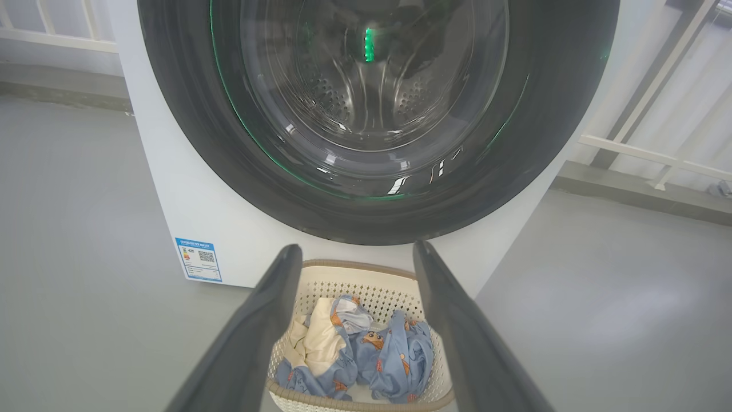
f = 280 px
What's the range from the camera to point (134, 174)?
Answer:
Approx. 83.6 cm.
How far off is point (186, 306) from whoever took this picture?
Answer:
Approx. 53.6 cm.
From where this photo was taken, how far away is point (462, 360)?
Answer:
Approx. 6.7 cm.
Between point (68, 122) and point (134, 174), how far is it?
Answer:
Approx. 53.0 cm.
